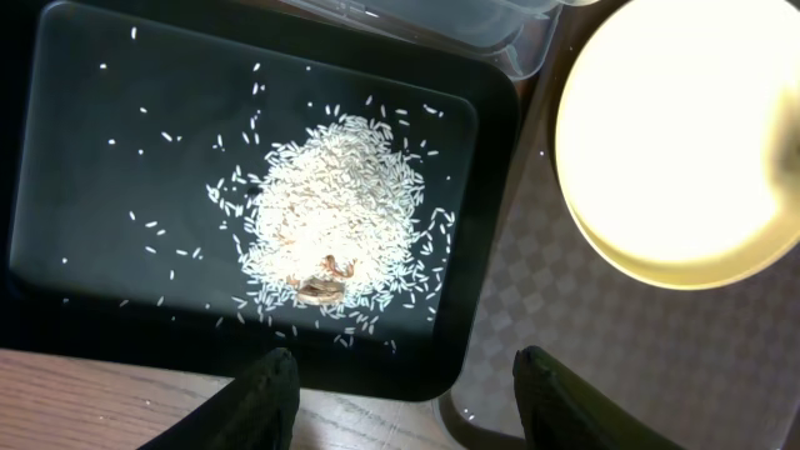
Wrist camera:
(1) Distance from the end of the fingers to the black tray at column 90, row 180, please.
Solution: approximately 8.8 inches
